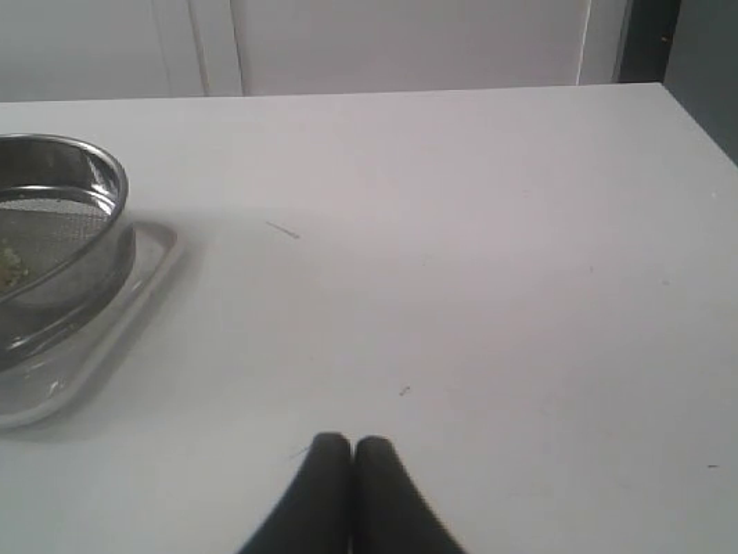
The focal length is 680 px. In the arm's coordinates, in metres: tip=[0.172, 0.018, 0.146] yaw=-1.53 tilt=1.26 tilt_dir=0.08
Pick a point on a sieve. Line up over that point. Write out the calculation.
Sieve: pixel (51, 277)
Going straight down, the gripper lands: below the picture
Gap right in the picture ≈ -0.164 m
Gap up in the picture ≈ 0.212 m
Picture right, in the arm's axes = (cos(yaw), sin(yaw)) = (cos(-1.53), sin(-1.53)) = (0.041, -0.999)
Picture up, in the arm's axes = (-sin(yaw), cos(yaw)) = (0.999, 0.041)
Move = gap right · picture right + gap up · picture up = -0.164 · (0.041, -0.999) + 0.212 · (0.999, 0.041) = (0.205, 0.173) m
Target = tip + move = (0.172, 0.018) + (0.205, 0.173) = (0.377, 0.191) m
Distance to move = √(0.205² + 0.173²) = 0.268 m
Already lined up (within 0.02 m)? 0.268 ≥ 0.02, so no
